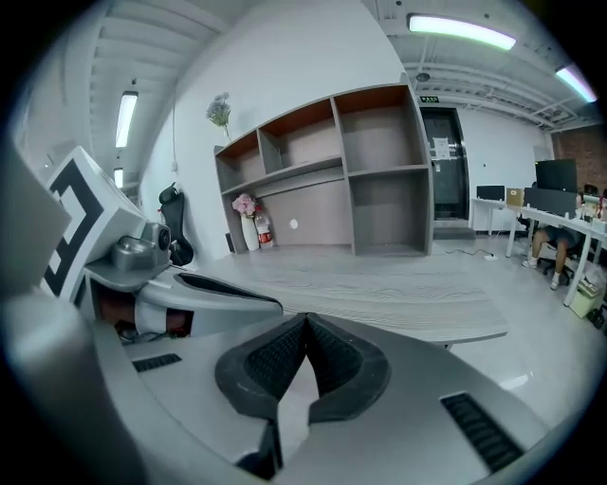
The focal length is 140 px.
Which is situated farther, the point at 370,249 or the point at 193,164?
the point at 193,164

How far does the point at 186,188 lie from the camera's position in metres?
1.110

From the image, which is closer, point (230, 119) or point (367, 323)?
point (367, 323)

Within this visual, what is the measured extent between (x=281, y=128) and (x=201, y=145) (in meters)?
0.838

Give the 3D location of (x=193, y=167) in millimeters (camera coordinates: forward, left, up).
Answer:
(966, 966, 661)

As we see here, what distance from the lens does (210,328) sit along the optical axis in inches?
3.00

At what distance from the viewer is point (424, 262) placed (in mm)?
343

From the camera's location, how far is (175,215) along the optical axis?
1.122 m

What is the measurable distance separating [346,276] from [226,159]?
83.2cm

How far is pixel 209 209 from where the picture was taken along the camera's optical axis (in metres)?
1.014

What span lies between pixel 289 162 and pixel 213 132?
0.719 m

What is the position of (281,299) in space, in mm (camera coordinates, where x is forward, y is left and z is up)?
(316, 57, -130)

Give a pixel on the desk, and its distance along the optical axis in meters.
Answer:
(398, 294), 0.258 meters

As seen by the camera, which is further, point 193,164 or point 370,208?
point 193,164

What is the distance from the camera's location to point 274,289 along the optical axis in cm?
36.4

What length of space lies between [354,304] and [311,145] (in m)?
0.620

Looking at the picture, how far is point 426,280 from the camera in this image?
27.0 centimetres

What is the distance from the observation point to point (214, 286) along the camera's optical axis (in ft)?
0.391
